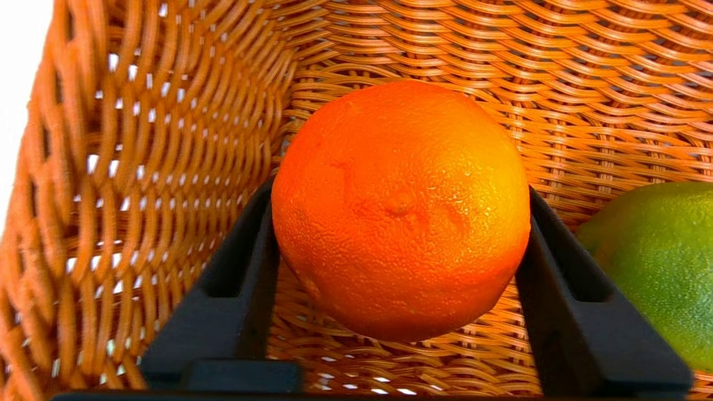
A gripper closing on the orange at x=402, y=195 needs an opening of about 7 cm.
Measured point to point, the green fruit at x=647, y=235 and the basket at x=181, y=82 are 15 cm apart.
